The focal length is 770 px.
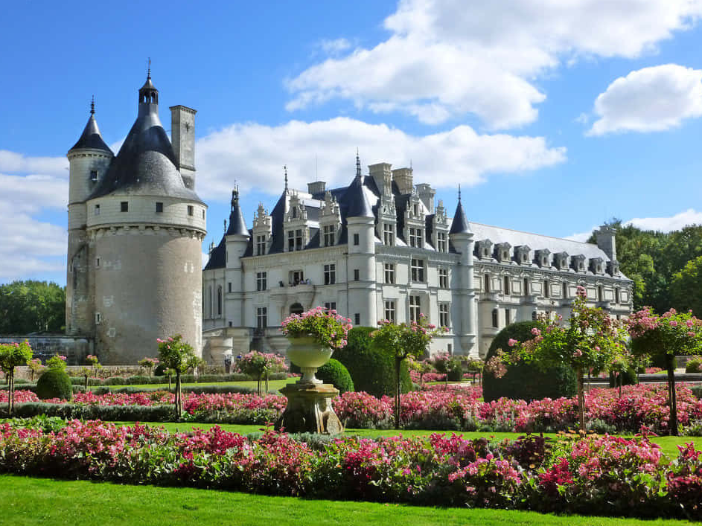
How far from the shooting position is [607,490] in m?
8.52

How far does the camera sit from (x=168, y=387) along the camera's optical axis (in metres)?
28.7

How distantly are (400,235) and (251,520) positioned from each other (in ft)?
139

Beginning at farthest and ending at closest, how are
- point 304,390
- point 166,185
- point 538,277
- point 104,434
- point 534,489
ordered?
1. point 538,277
2. point 166,185
3. point 304,390
4. point 104,434
5. point 534,489

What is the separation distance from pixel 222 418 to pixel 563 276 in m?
51.0

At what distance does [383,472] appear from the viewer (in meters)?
9.69

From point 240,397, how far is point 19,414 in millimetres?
6054

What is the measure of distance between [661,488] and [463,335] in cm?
4446

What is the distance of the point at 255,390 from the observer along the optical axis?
25.5 m

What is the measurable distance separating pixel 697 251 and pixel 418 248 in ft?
119

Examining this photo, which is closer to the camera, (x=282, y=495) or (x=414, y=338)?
(x=282, y=495)

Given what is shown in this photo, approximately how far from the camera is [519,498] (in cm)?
887

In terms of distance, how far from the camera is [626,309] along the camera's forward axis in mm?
71684

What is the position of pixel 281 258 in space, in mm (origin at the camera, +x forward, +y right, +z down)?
(50952, -4565, -294)

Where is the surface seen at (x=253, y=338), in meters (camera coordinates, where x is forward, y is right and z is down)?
(49.39, -6.23, 4.80)

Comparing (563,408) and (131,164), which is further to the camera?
(131,164)

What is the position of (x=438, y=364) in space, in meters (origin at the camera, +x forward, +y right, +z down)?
(42.10, 4.75, 5.56)

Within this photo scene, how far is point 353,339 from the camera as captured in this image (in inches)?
879

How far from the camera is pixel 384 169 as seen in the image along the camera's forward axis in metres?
51.7

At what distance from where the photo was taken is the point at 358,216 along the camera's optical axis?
152ft

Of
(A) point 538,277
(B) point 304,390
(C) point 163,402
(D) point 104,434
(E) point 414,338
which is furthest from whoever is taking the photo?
(A) point 538,277

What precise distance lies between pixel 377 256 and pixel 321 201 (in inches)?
269

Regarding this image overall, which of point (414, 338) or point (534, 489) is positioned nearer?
point (534, 489)
